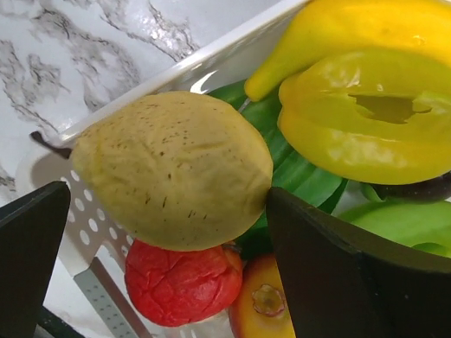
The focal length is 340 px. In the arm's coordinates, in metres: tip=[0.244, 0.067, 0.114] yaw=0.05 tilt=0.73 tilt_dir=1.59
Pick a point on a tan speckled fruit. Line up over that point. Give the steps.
Tan speckled fruit: at (168, 162)
Spot straight below the gripper: (164, 195)
Error right in the picture: about 0.002 m
Error up in the picture: about 0.019 m
Picture right, in the arm's axes = (cos(yaw), sin(yaw)) = (cos(0.05), sin(0.05)) = (0.999, 0.050)
Picture up, in the arm's axes = (-sin(yaw), cos(yaw)) = (-0.050, 0.999)
Move = error right * picture right + error up * picture up = 0.002 * (0.999, 0.050) + 0.019 * (-0.050, 0.999) = (0.001, 0.019) m
New position = tip + move = (0.244, 0.067) + (0.001, 0.019) = (0.245, 0.086) m
Length of the move = sqrt(0.001^2 + 0.019^2) = 0.019 m
Lined up before the move (within 0.02 m)? 0.019 < 0.02, so yes
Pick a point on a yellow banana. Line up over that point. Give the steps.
Yellow banana: at (367, 18)
Spot straight below the gripper: (164, 195)
Error right in the picture: about 0.089 m
Error up in the picture: about 0.077 m
Picture right, in the arm's axes = (cos(yaw), sin(yaw)) = (cos(0.05), sin(0.05)) = (0.999, 0.050)
Picture up, in the arm's axes = (-sin(yaw), cos(yaw)) = (-0.050, 0.999)
Move = error right * picture right + error up * picture up = 0.089 * (0.999, 0.050) + 0.077 * (-0.050, 0.999) = (0.085, 0.081) m
New position = tip + move = (0.244, 0.067) + (0.085, 0.081) = (0.329, 0.148) m
Length of the move = sqrt(0.085^2 + 0.081^2) = 0.117 m
Lined up before the move (within 0.02 m)? 0.117 >= 0.02, so no
